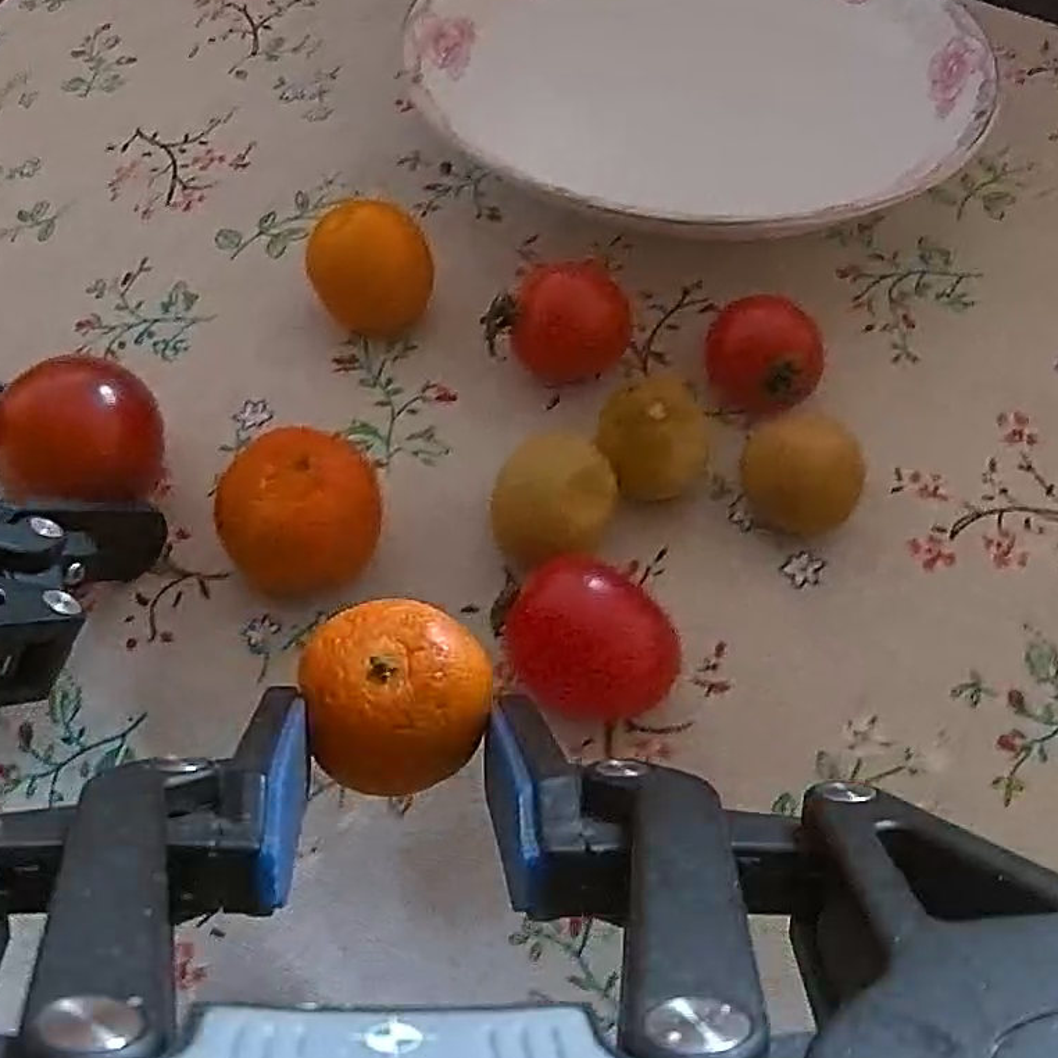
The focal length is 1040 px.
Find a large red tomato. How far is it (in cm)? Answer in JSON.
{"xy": [764, 343], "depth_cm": 22.1}
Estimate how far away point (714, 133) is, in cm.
28.8
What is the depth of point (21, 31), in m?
0.404
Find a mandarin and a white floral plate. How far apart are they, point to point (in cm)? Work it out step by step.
Mandarin: pixel (300, 493), depth ≈ 21.1 cm
White floral plate: pixel (686, 67), depth ≈ 30.9 cm
Difference in the image plane ≈ 17.8 cm
Depth difference = 30.9 − 21.1 = 9.8 cm
Straight-line distance = √(difference in the image plane² + depth difference²) = √(17.8² + 9.8²) = 20.3 cm
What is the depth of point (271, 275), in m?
0.290
